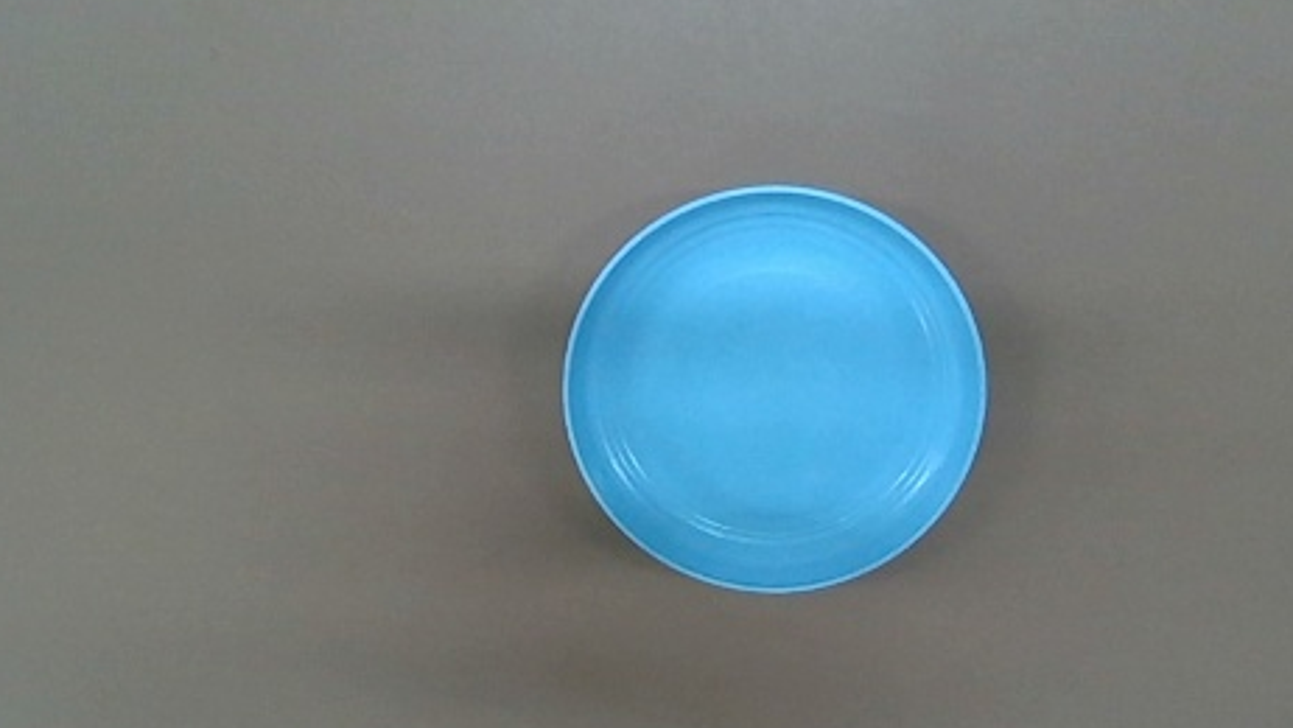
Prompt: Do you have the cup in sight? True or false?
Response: false

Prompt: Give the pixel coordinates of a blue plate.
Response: [779, 393]

